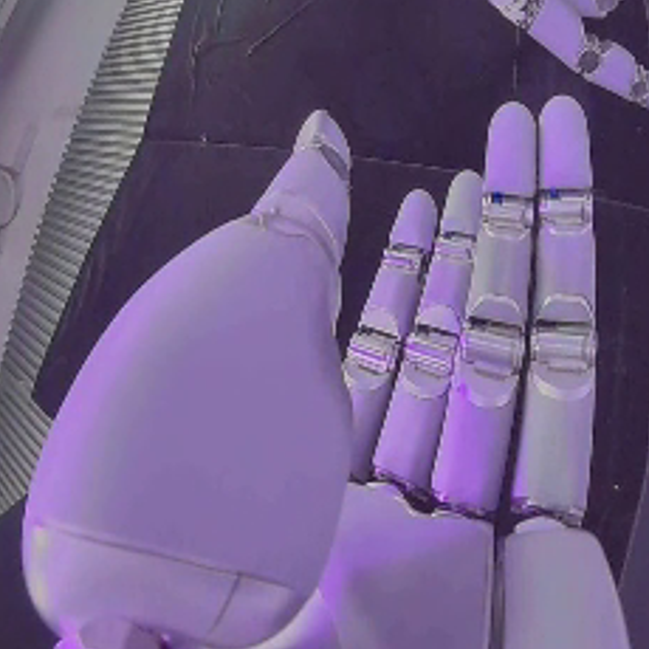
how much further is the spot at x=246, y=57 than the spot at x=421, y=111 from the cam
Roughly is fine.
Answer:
About 7 in
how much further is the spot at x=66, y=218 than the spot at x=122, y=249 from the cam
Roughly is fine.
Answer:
About 6 in
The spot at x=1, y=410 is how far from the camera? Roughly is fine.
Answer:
About 41 in
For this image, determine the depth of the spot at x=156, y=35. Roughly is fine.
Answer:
About 43 in
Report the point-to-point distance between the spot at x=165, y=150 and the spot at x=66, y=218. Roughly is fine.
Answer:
About 18 in
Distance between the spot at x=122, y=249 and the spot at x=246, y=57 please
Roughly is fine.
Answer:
About 21 in
